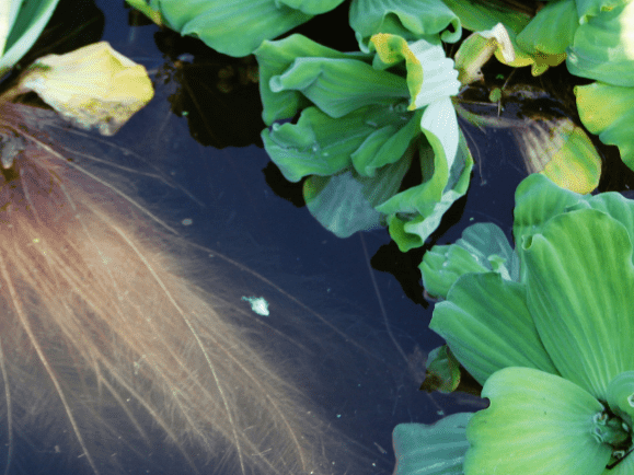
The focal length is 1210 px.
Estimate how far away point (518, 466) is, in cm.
42.9
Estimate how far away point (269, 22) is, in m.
0.515
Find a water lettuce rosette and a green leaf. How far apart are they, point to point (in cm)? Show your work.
Water lettuce rosette: pixel (367, 132), depth ≈ 51.2 cm
Green leaf: pixel (594, 308), depth ≈ 45.3 cm
Difference across the image ≈ 11.0 cm
Depth difference = 51.2 - 45.3 = 5.9 cm
Straight-line distance = sqrt(difference across the image^2 + depth difference^2) = sqrt(11.0^2 + 5.9^2) = 12.5 cm
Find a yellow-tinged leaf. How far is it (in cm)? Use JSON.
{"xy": [90, 87], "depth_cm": 52.5}
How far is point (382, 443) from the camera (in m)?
0.486
